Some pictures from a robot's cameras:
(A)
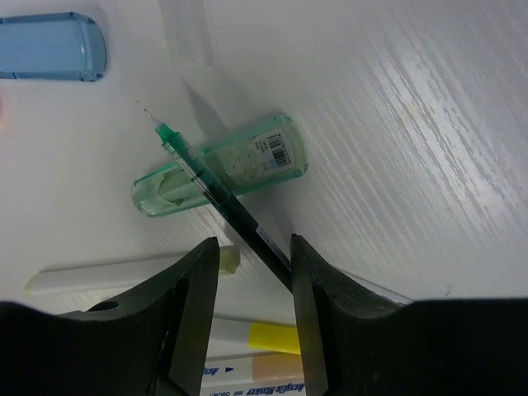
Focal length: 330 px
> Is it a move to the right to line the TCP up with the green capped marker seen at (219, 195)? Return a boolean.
False
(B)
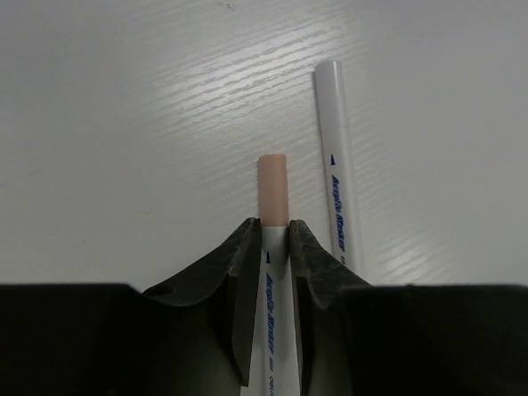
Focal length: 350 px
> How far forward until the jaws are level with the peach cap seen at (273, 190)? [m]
0.010 meters
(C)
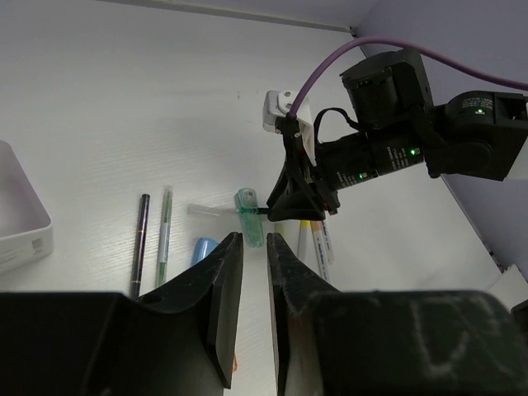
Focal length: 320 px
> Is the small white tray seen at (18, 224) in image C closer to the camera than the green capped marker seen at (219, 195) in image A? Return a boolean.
False
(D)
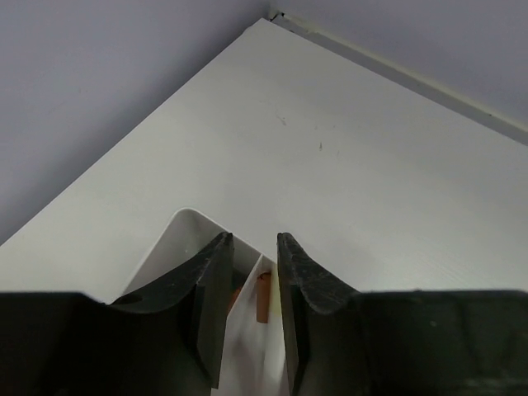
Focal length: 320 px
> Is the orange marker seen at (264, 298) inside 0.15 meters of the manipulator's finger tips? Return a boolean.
True
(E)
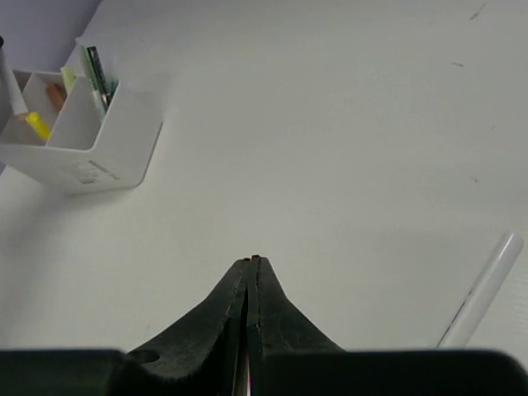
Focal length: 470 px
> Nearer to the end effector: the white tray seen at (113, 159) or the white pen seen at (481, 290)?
The white pen
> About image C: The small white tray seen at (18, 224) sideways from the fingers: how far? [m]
0.239 meters left
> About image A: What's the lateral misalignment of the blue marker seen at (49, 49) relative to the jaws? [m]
0.086 meters left
